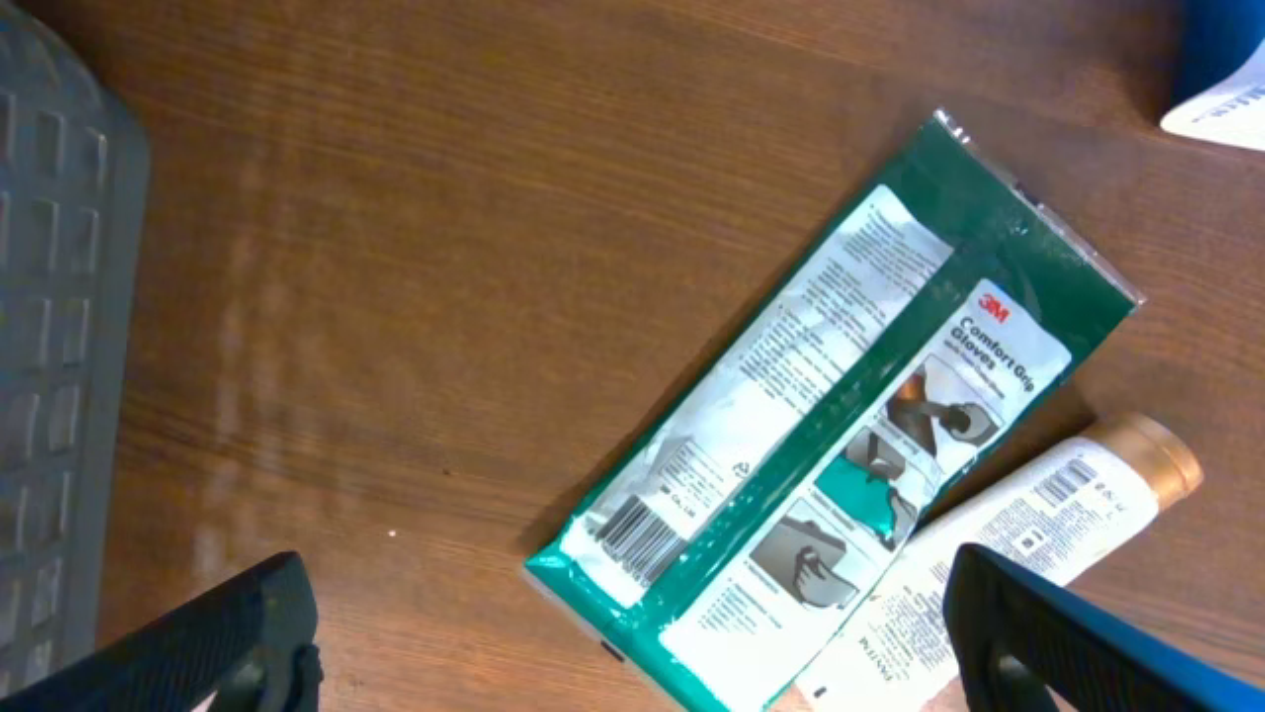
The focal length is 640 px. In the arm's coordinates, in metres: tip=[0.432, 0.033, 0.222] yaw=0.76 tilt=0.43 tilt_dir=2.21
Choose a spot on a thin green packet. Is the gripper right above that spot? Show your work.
Thin green packet: at (941, 307)
Spot straight below the gripper: (609, 408)
Error right in the image ~ 0.165 m
Error up in the image ~ 0.052 m
Image right, in the arm's axes = (cos(yaw), sin(yaw)) = (cos(0.76), sin(0.76)) = (0.725, 0.689)
Image up, in the arm's axes = (-sin(yaw), cos(yaw)) = (-0.689, 0.725)
Move = error right * image right + error up * image up = 0.165 * (0.725, 0.689) + 0.052 * (-0.689, 0.725) = (0.084, 0.151) m
New position = tip + move = (0.432, 0.033) + (0.084, 0.151) = (0.516, 0.184) m
Distance to move = sqrt(0.084**2 + 0.151**2) = 0.173 m
Lined up (within 0.02 m)? 0.173 >= 0.02, so no
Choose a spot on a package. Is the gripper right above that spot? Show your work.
Package: at (1082, 497)
Spot straight below the gripper: (609, 408)
Error right in the image ~ 0.224 m
Error up in the image ~ -0.039 m
Image right, in the arm's axes = (cos(yaw), sin(yaw)) = (cos(0.76), sin(0.76)) = (0.725, 0.689)
Image up, in the arm's axes = (-sin(yaw), cos(yaw)) = (-0.689, 0.725)
Move = error right * image right + error up * image up = 0.224 * (0.725, 0.689) + (-0.039) * (-0.689, 0.725) = (0.189, 0.126) m
New position = tip + move = (0.432, 0.033) + (0.189, 0.126) = (0.621, 0.159) m
Distance to move = sqrt(0.189**2 + 0.126**2) = 0.227 m
Lined up (within 0.02 m)? 0.227 >= 0.02, so no
